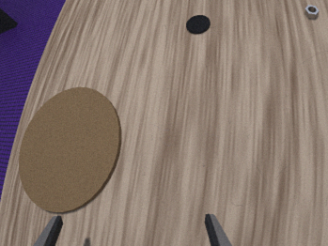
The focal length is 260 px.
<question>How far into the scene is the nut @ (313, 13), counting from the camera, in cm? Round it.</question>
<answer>16 centimetres</answer>
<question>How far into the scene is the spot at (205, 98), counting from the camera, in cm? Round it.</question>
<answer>17 centimetres</answer>
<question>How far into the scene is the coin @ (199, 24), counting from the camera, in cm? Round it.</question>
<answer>19 centimetres</answer>
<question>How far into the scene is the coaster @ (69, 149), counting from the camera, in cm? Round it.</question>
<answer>19 centimetres</answer>
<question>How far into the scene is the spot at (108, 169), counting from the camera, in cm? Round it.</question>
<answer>17 centimetres</answer>
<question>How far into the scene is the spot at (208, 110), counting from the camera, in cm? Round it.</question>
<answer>17 centimetres</answer>
